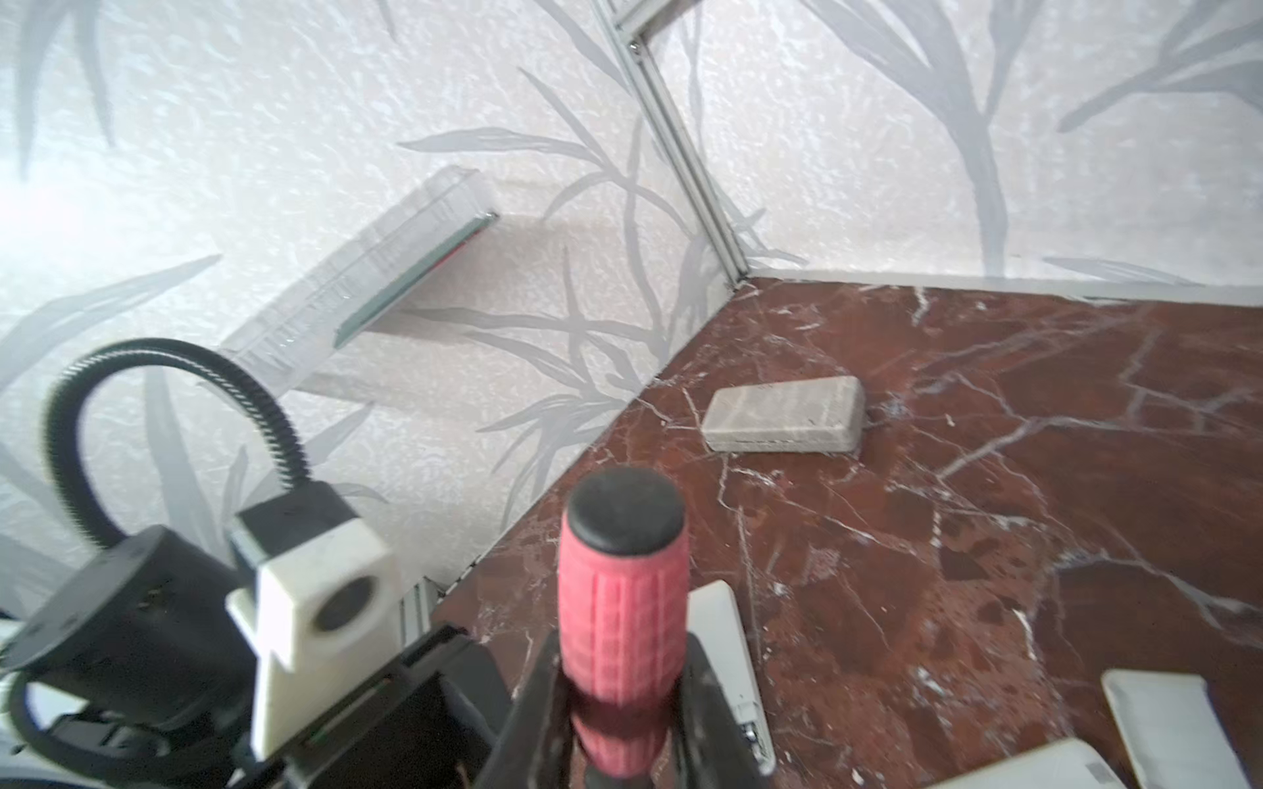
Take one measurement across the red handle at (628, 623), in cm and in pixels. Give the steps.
Physical span ≈ 2.1 cm
Endpoints: (559, 623), (685, 623)
Span in the image = 685 - 559 = 126 px
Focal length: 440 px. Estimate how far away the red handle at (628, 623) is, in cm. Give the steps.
Distance from the camera = focal length * physical span / span in the image = 440 * 2.1 / 126 = 7.3 cm
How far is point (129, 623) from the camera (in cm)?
16.5
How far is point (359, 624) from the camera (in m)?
0.143
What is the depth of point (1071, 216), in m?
0.401
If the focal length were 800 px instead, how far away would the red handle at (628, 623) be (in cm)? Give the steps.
Distance from the camera = focal length * physical span / span in the image = 800 * 2.1 / 126 = 13.3 cm
